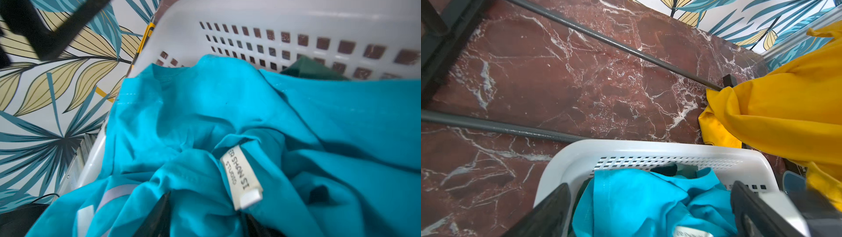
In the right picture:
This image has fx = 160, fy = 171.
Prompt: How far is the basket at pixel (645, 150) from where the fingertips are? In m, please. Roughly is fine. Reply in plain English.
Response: Estimated at 0.09 m.

